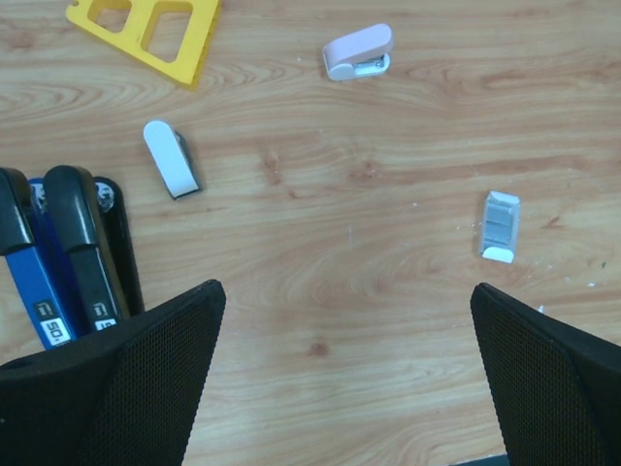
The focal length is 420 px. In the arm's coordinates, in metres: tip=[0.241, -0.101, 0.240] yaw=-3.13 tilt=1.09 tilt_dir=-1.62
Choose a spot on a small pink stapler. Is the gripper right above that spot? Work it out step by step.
Small pink stapler: pixel (356, 53)
Spot straight below the gripper: (316, 312)
Offset right in the image ≈ 0.027 m
Offset up in the image ≈ 0.231 m
Image right, in the arm's axes = (cos(yaw), sin(yaw)) = (cos(-3.13), sin(-3.13)) = (-1.000, -0.012)
Image up, in the arm's axes = (-sin(yaw), cos(yaw)) = (0.012, -1.000)
Move = offset right × image right + offset up × image up = 0.027 × (-1.000, -0.012) + 0.231 × (0.012, -1.000) = (-0.024, -0.231) m
New position = tip + move = (0.241, -0.101) + (-0.024, -0.231) = (0.217, -0.332) m
Distance to move = √((-0.024)² + (-0.231)²) = 0.232 m
Lined up (within 0.02 m)? 0.232 ≥ 0.02, so no
